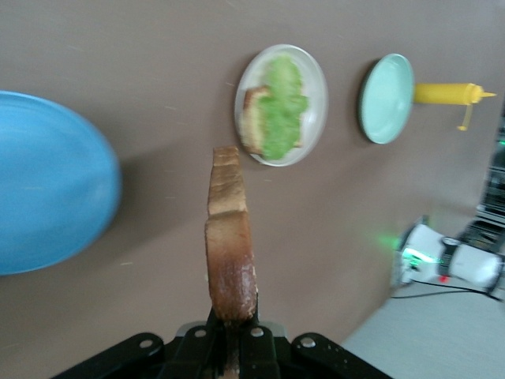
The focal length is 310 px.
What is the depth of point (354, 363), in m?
0.097
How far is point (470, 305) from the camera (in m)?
1.043
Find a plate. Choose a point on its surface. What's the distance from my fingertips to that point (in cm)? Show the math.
Where the fingertips would meet: pixel (235, 308), depth ≈ 16.4 cm
Plate: pixel (60, 177), depth ≈ 35.9 cm
Forward = object depth - fingertip depth = 35.9 - 16.4 = 19.5 cm
Right of the fingertips ≈ -22.0 cm
Down from the fingertips ≈ -8.1 cm
Straight-line distance = sqrt(forward^2 + right^2 + down^2) = sqrt(19.5^2 + (-22.0)^2 + (-8.1)^2) = 30.5 cm
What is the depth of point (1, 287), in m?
0.363
